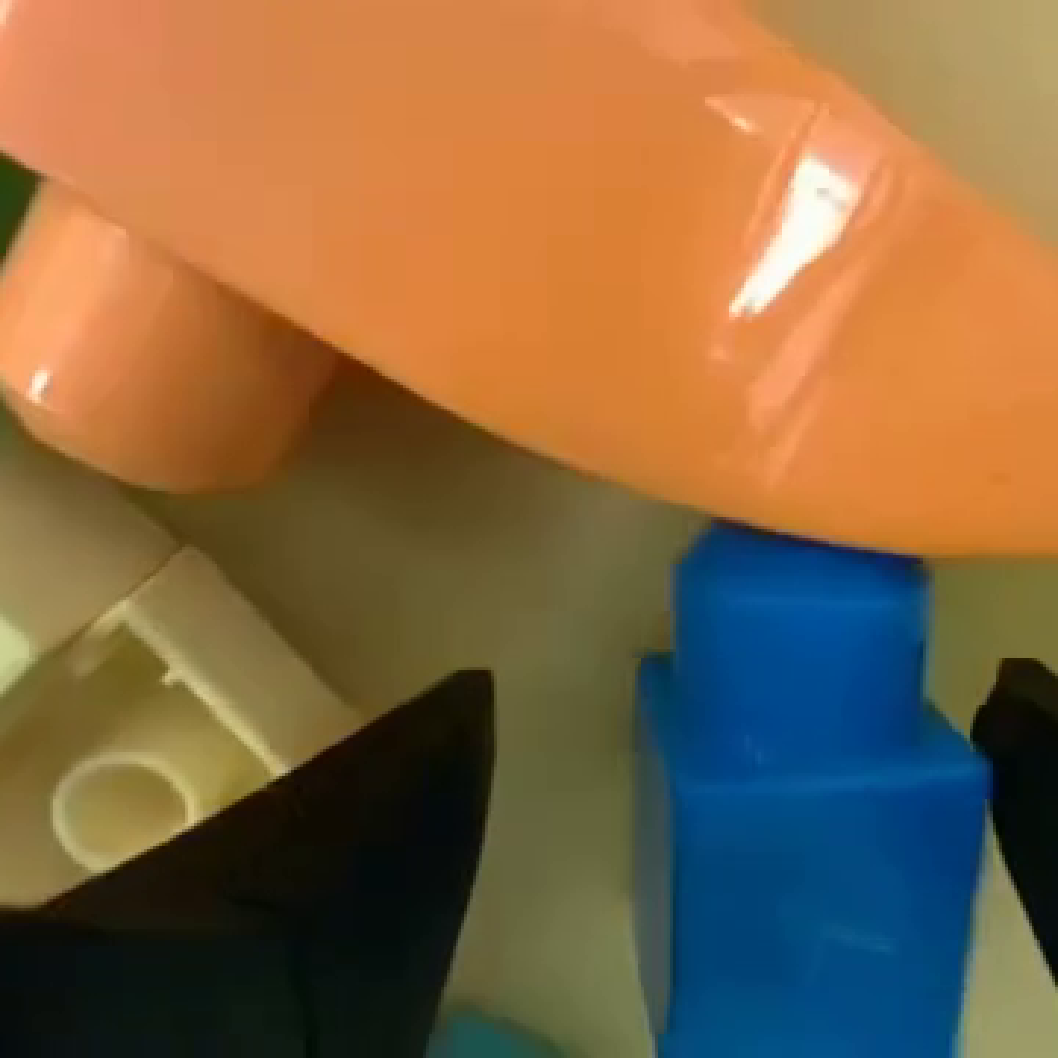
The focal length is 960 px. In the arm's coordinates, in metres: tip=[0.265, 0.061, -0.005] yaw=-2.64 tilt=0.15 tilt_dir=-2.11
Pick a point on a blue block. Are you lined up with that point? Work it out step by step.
Blue block: pixel (815, 794)
Where the gripper would land: (736, 704)
Error right in the image ~ 0.002 m
Error up in the image ~ 0.002 m
Image right, in the arm's axes = (cos(yaw), sin(yaw)) = (cos(-2.64), sin(-2.64)) = (-0.877, -0.481)
Image up, in the arm's axes = (-sin(yaw), cos(yaw)) = (0.481, -0.877)
Move = error right * image right + error up * image up = 0.002 * (-0.877, -0.481) + 0.002 * (0.481, -0.877) = (-0.001, -0.003) m
New position = tip + move = (0.265, 0.061) + (-0.001, -0.003) = (0.264, 0.058) m
Distance to move = sqrt((-0.001)**2 + (-0.003)**2) = 0.003 m
Lined up (within 0.02 m)? 0.003 < 0.02, so yes
